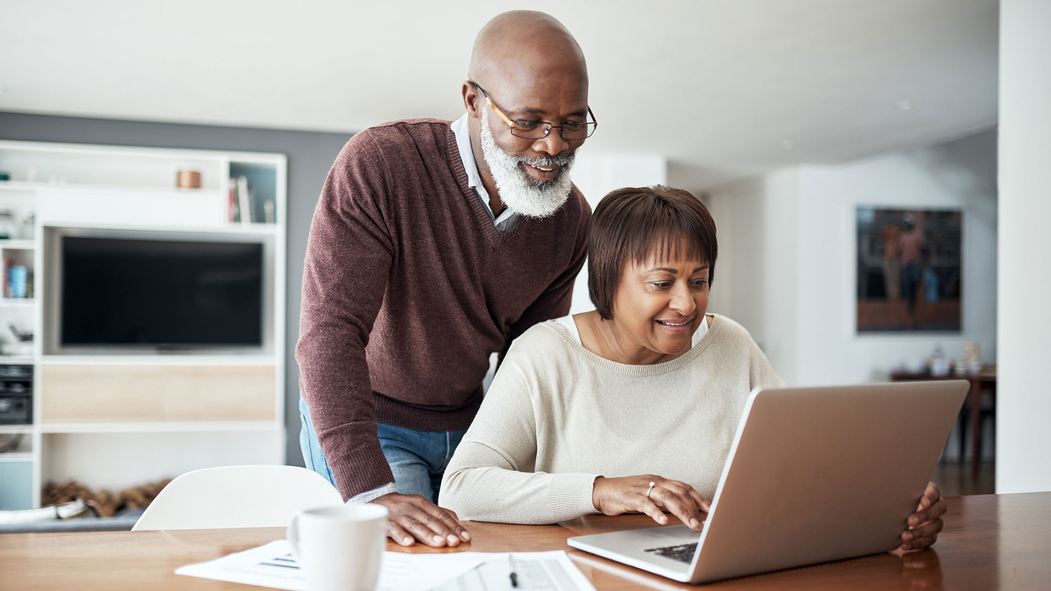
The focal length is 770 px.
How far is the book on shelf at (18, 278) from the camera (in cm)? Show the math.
Opposite edges: (7, 259), (7, 298)
Actual size: about 25.4 cm
Size in pixels = 298 - 259 = 39 px
Distance = focal length * actual size / size in pixels = 770 * 25.4 / 39 = 501.5 cm
